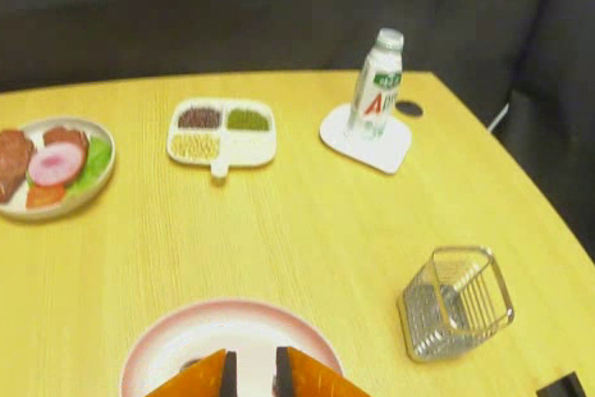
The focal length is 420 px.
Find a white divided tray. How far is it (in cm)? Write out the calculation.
Pixel: (219, 149)
Endpoints: (166, 137), (277, 137)
Apparent size = 277 − 166 = 111 px
Real size ≈ 17.2 cm
Depth = focal length × real size / apparent size = 420 × 17.2 / 111 = 65.1 cm
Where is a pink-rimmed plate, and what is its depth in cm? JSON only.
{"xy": [242, 324], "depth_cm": 39.5}
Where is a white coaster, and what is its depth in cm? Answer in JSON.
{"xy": [379, 151], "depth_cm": 65.6}
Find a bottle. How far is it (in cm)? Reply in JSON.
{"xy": [384, 62], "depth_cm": 55.5}
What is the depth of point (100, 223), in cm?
49.8
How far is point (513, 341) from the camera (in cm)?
39.6
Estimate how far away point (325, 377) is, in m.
0.12
